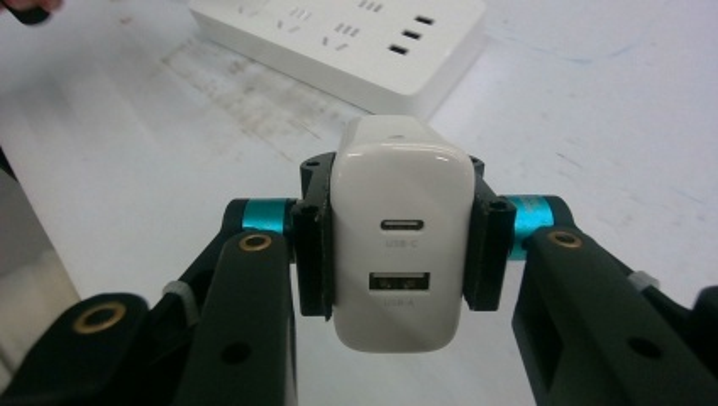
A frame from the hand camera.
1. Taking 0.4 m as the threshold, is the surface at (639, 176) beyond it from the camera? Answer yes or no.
no
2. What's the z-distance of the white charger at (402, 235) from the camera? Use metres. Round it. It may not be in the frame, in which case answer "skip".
0.09
